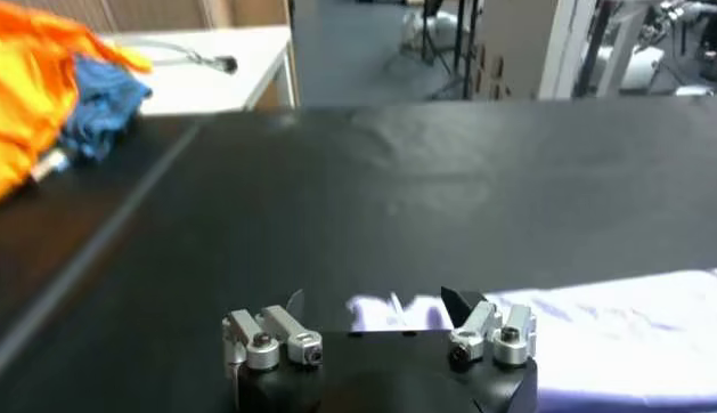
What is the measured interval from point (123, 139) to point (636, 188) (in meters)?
0.61

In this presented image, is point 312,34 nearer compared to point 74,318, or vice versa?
point 74,318

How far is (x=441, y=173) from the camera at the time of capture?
0.40 metres

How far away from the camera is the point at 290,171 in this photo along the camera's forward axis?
41.8 centimetres

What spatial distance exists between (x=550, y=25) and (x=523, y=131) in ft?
2.87

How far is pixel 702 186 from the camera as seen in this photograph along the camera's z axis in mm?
359

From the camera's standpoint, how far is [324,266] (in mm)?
301

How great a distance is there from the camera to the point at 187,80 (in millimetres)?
709

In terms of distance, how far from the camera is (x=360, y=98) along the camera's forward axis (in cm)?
269.7

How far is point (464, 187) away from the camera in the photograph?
0.38m

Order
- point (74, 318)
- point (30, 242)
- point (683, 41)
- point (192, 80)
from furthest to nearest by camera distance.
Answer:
point (683, 41), point (192, 80), point (30, 242), point (74, 318)

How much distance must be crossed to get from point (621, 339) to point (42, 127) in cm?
58.7

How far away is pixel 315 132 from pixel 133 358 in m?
0.33

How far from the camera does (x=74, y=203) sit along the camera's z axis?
15.45 inches

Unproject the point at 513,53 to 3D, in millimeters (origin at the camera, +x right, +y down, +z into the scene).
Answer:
(578, -570, 1387)

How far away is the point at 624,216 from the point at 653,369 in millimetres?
161

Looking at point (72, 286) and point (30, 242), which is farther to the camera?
point (30, 242)

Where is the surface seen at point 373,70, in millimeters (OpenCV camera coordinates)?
(126, -1156, 3182)

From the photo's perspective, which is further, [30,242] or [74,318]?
[30,242]

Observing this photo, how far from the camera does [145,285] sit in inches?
11.60

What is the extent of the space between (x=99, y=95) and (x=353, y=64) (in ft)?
10.05

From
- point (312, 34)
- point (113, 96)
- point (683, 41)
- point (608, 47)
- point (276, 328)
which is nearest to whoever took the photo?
point (276, 328)

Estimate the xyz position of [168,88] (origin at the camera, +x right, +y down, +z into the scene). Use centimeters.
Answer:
(-34.6, -21.4, 67.8)
